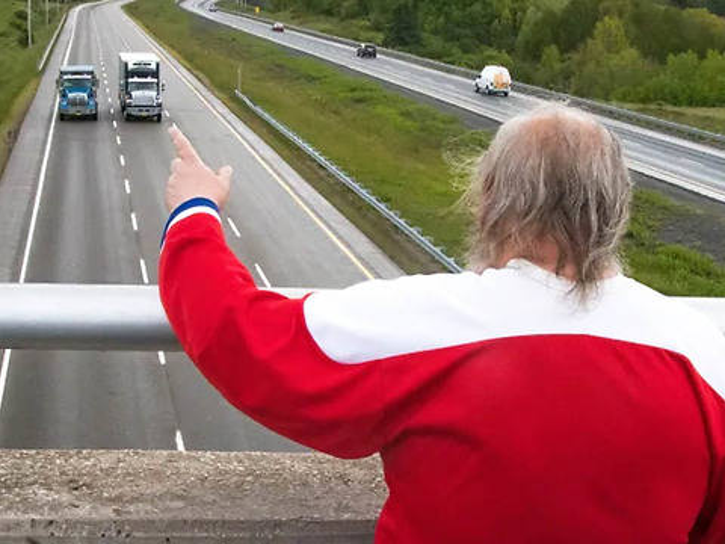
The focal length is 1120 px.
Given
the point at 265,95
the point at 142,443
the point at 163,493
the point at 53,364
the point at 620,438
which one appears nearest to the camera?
the point at 620,438

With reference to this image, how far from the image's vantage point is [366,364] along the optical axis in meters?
1.80

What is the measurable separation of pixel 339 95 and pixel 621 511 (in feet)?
166

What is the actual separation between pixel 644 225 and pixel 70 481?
2432 cm

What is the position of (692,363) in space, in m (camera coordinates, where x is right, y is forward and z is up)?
(0.54, 1.84, -0.15)

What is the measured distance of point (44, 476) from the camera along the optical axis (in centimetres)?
252

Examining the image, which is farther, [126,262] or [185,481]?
[126,262]

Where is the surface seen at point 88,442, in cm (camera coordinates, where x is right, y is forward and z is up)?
(-375, 1524, -232)

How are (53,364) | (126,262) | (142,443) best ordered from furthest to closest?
1. (126,262)
2. (53,364)
3. (142,443)

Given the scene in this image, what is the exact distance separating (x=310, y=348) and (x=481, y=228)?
37 centimetres

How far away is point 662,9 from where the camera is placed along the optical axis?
7597cm

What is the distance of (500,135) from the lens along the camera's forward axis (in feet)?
6.31

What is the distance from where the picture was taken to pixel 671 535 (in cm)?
181

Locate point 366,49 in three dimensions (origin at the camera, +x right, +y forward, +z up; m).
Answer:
(0.26, 76.57, 15.26)

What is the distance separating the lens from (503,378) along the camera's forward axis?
1.74 m

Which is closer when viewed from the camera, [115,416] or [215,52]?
[115,416]

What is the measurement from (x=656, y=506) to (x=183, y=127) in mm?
42626

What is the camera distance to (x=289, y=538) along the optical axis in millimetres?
2379

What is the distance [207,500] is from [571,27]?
79.3 meters

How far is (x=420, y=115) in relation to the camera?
141ft

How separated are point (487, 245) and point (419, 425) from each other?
0.34 meters

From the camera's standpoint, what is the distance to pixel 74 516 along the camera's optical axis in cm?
233

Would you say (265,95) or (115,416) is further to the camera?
(265,95)
